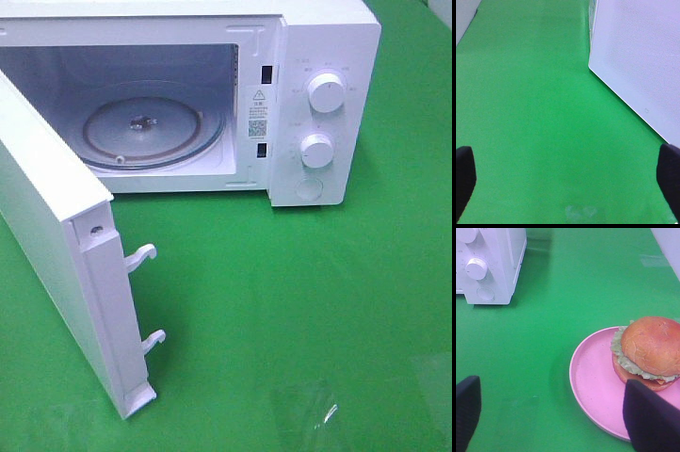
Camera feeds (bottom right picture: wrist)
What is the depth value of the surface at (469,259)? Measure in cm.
42.8cm

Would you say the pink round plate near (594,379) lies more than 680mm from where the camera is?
No

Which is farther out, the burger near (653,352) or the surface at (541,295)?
The surface at (541,295)

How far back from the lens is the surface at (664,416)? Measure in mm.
98mm

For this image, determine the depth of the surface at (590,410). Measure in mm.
357mm

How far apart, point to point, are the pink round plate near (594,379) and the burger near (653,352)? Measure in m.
0.115m

